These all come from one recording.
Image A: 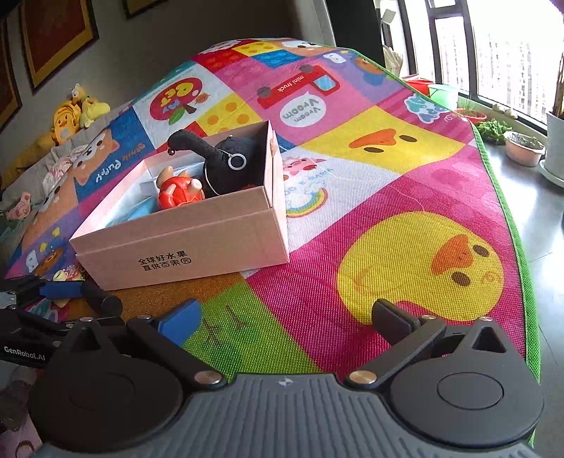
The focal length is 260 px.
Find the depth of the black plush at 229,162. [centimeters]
Approximately 25.7 cm.
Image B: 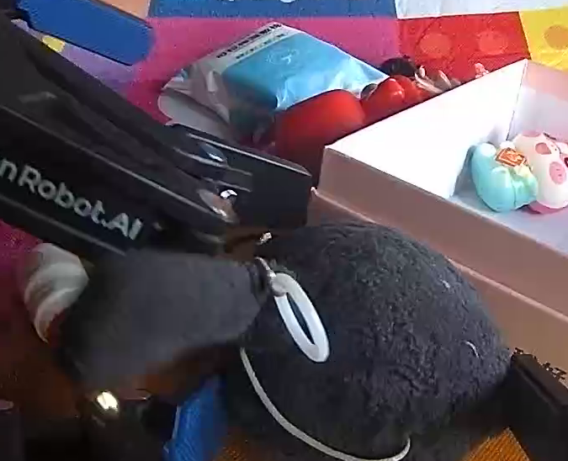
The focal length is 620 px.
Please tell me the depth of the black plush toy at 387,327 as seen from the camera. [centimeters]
Approximately 11.4 cm.
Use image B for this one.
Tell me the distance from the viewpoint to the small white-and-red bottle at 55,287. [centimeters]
Approximately 20.4 cm.
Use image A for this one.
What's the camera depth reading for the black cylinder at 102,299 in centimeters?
Approximately 18.8 cm.
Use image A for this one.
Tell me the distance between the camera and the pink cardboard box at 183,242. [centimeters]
Approximately 18.6 cm.
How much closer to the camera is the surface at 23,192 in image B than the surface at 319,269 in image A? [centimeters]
8.4 cm.
